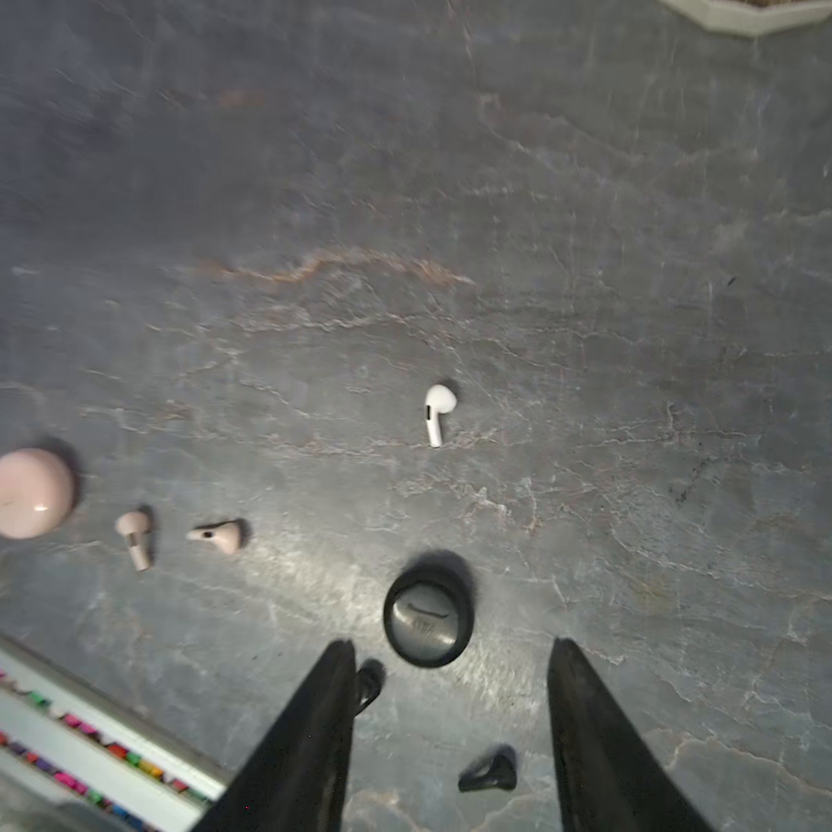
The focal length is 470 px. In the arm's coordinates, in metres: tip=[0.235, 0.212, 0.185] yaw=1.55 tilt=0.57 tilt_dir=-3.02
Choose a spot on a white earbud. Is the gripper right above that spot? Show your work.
White earbud: at (440, 400)
Spot straight below the gripper: (476, 534)
Gap right in the picture ≈ -0.019 m
Gap up in the picture ≈ 0.070 m
Picture right, in the arm's axes = (cos(yaw), sin(yaw)) = (cos(1.55), sin(1.55)) = (0.021, 1.000)
Picture up, in the arm's axes = (-sin(yaw), cos(yaw)) = (-1.000, 0.021)
Move = gap right * picture right + gap up * picture up = -0.019 * (0.021, 1.000) + 0.070 * (-1.000, 0.021) = (-0.070, -0.018) m
New position = tip + move = (0.235, 0.212) + (-0.070, -0.018) = (0.165, 0.194) m
Length of the move = sqrt((-0.070)^2 + (-0.018)^2) = 0.072 m
Lined up (within 0.02 m)? 0.072 >= 0.02, so no
